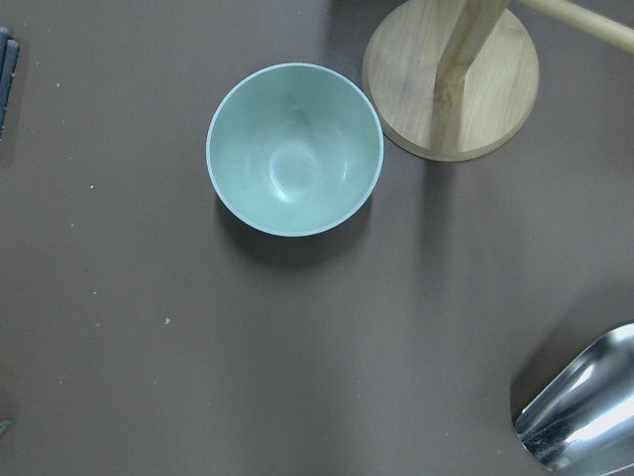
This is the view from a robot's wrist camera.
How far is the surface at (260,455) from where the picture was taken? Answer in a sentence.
The surface at (260,455) is at a depth of 37.9 cm.
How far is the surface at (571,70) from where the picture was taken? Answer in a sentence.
The surface at (571,70) is at a depth of 39.9 cm.
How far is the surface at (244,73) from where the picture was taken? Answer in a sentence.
The surface at (244,73) is at a depth of 41.2 cm.
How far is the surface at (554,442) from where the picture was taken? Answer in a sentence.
The surface at (554,442) is at a depth of 35.7 cm.
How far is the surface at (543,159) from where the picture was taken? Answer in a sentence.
The surface at (543,159) is at a depth of 39.3 cm.
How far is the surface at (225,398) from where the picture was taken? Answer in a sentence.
The surface at (225,398) is at a depth of 38.5 cm.
